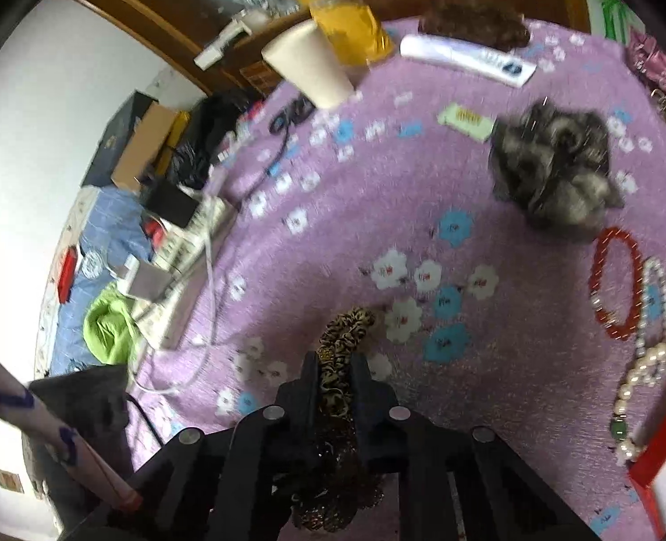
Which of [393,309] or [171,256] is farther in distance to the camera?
[171,256]

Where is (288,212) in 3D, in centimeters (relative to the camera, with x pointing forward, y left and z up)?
(24.8, 4.1, 5.4)

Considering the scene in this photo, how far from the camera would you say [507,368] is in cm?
11.9

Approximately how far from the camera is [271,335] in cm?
20.4

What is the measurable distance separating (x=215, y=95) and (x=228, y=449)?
1.249 meters

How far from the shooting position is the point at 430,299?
15.6 centimetres

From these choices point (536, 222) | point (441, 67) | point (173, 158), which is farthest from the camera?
point (173, 158)

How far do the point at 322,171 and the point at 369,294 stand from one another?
134mm

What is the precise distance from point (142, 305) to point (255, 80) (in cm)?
98.5

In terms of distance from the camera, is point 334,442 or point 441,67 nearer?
point 334,442

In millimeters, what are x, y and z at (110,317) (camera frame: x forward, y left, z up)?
(807, 884, -169)

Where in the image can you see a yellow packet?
(349, 22)

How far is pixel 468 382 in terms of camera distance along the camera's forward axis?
127mm

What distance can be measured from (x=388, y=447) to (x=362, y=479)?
58 millimetres

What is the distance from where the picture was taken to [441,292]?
15.4cm

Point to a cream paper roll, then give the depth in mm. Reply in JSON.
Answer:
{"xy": [309, 67], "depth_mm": 233}

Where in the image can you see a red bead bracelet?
(614, 285)

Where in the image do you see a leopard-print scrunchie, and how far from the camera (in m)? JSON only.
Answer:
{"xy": [343, 333], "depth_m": 0.141}

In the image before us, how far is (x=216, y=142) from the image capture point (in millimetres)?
888

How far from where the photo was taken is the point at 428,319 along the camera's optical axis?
15.2 cm

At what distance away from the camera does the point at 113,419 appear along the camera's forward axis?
0.303 feet

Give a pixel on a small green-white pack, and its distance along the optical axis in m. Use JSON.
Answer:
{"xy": [464, 117], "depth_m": 0.187}

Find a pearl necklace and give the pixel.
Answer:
(648, 361)
